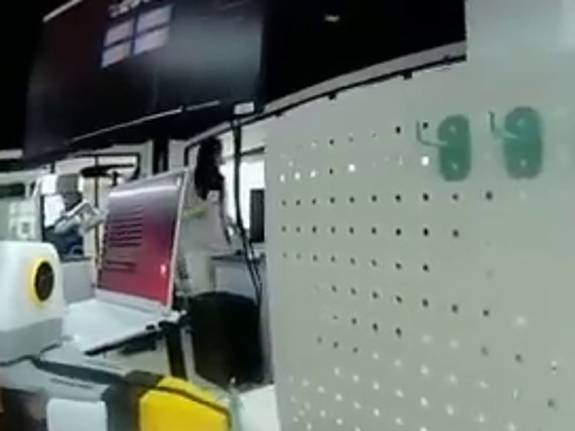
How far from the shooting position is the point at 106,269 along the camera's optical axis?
3.031 ft

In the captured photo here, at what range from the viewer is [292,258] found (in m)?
0.442

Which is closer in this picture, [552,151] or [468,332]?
[552,151]

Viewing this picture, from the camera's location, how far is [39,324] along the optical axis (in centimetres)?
22.7

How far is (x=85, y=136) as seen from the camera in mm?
778

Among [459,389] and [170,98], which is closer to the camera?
[459,389]

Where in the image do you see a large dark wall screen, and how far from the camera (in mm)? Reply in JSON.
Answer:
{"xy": [146, 41], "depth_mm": 723}

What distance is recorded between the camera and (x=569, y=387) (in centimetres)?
21.0

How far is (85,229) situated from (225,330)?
251.4cm

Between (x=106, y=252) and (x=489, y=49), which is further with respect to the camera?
(x=489, y=49)

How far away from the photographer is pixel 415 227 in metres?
0.312

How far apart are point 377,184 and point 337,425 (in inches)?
9.18

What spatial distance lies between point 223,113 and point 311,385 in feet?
1.379

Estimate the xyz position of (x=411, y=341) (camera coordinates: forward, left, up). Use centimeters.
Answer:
(31.6, -9.2, -9.4)

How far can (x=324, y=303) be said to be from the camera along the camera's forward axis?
0.401m

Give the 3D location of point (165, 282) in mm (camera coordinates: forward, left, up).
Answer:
(732, 208, -104)

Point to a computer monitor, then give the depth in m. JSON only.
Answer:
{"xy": [140, 237], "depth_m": 0.831}

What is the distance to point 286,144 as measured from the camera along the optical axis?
1.474ft

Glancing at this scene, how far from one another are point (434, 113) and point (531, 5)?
2902 millimetres
